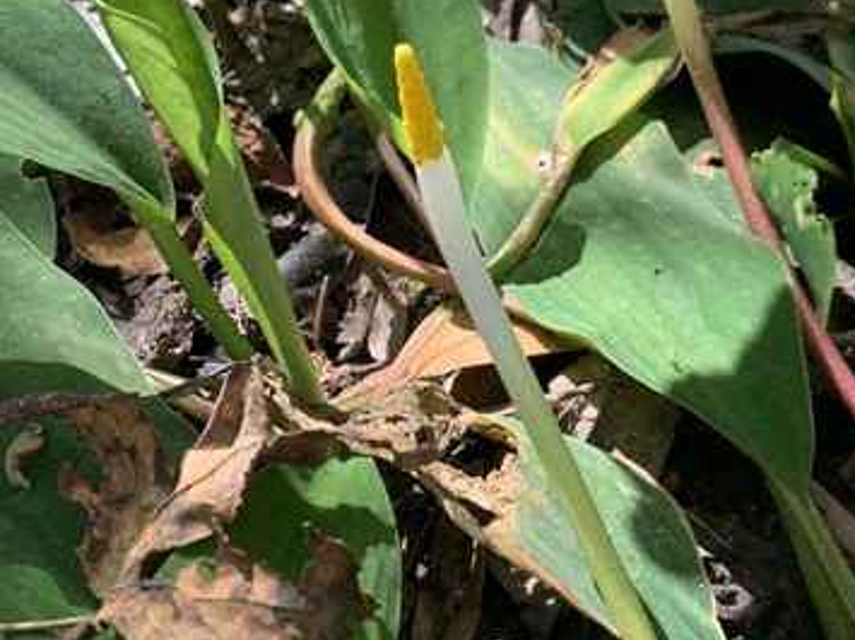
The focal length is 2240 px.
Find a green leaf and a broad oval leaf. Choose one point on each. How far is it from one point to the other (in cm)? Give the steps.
Green leaf: pixel (189, 109), depth: about 53.2 cm
Broad oval leaf: pixel (656, 277), depth: about 57.5 cm
Difference in the image plane: about 12.2 cm
Depth difference = 57.5 - 53.2 = 4.3 cm
Straight-line distance = sqrt(difference in the image plane^2 + depth difference^2) = sqrt(12.2^2 + 4.3^2) = 12.9 cm
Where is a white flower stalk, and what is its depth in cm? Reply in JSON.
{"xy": [584, 513], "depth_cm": 50.3}
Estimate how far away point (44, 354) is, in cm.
53.7
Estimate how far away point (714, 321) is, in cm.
56.1
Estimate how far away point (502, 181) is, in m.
0.609
